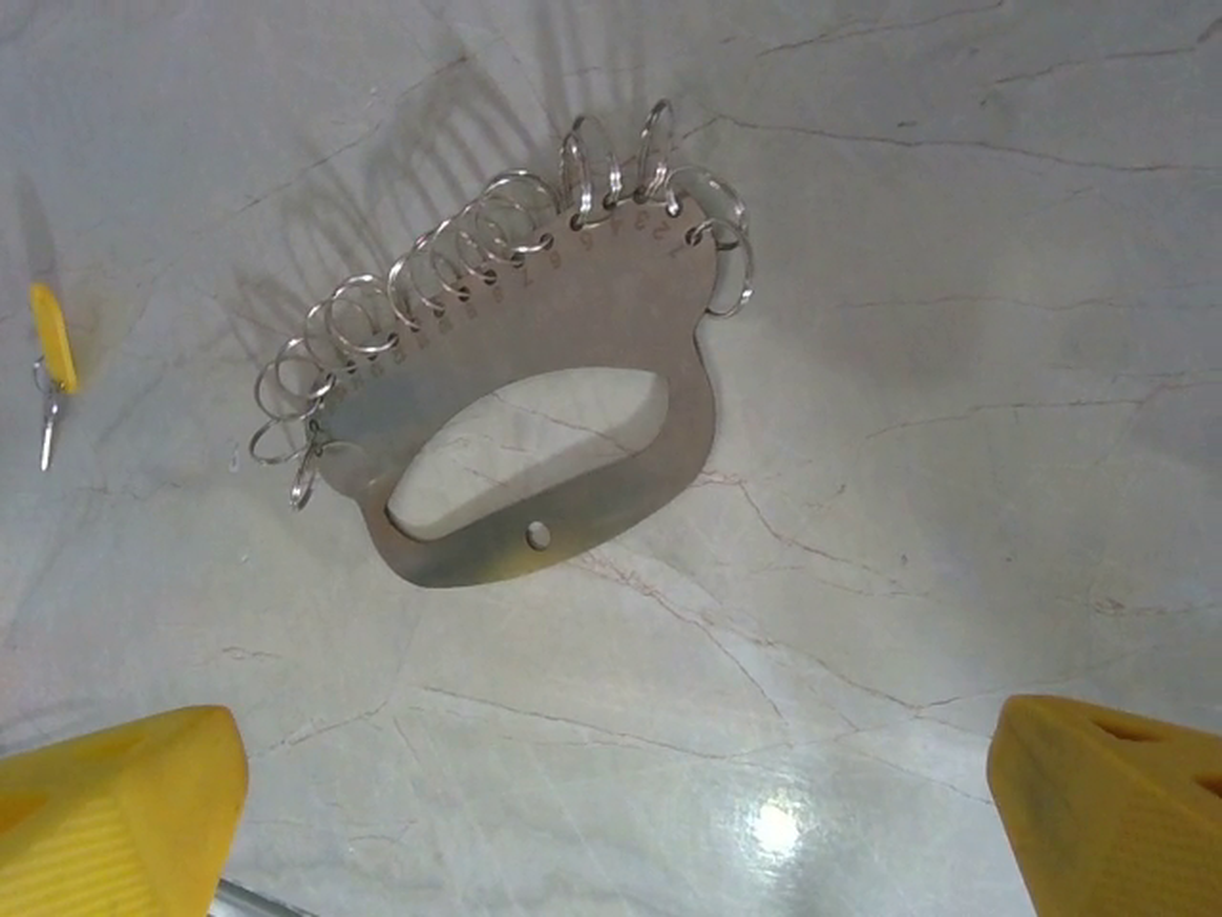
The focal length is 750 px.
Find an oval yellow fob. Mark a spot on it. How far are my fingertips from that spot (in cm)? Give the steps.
Where the fingertips would meet: pixel (614, 744), depth ~ 9.3 cm
Oval yellow fob: pixel (48, 316), depth ~ 30.4 cm
Forward = object depth - fingertip depth = 30.4 - 9.3 = 21.1 cm
Right of the fingertips ~ -22.8 cm
Down from the fingertips ~ -9.5 cm
Straight-line distance = sqrt(forward**2 + right**2 + down**2) = sqrt(21.1**2 + (-22.8)**2 + (-9.5)**2) = 32.5 cm
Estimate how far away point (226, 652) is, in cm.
28.1
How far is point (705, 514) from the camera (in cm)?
18.4
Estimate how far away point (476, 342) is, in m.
0.215
